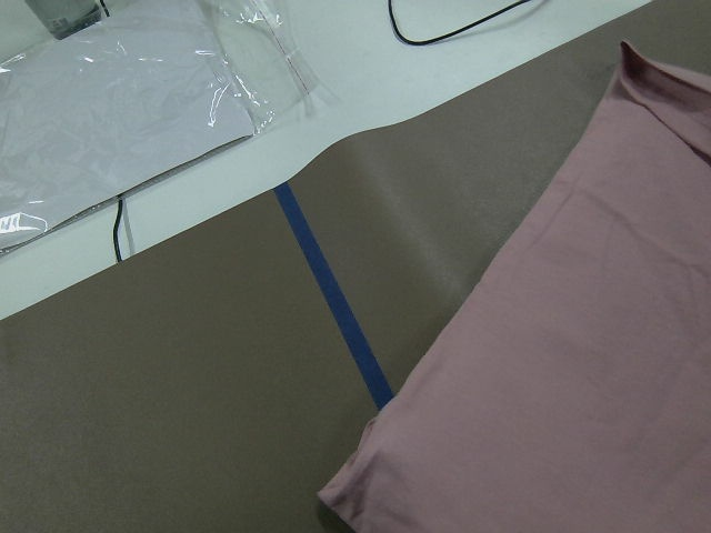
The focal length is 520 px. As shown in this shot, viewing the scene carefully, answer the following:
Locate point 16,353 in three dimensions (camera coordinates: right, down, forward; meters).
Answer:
(-0.205, 0.051, 0.311)

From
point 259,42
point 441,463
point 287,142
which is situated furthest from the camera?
point 259,42

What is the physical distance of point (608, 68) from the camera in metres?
0.322

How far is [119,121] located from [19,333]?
308 millimetres

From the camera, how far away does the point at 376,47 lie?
21.05 inches

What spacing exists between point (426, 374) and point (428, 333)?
0.072 feet

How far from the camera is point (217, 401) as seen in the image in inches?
10.65

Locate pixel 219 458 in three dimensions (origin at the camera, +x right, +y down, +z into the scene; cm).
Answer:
(-6.8, 9.4, 25.6)

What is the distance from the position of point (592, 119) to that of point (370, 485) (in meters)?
0.242

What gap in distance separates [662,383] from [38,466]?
31.4 cm

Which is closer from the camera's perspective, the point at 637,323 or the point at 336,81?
the point at 637,323

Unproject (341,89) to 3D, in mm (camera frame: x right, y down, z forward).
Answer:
(-14, -180, 515)

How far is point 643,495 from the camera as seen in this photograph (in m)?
0.212

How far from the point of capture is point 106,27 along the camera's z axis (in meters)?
0.622

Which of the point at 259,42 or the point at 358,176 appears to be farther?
the point at 259,42

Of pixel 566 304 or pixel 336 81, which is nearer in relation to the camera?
pixel 566 304

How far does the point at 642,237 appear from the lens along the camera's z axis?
26.4 cm

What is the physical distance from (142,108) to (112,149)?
0.057 meters

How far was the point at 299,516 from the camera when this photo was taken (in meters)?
0.236

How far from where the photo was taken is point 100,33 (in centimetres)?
61.8

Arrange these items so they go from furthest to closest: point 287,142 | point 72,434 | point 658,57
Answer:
point 287,142 > point 658,57 > point 72,434

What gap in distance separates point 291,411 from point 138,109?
42.9 cm

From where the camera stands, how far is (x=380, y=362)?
0.262 metres
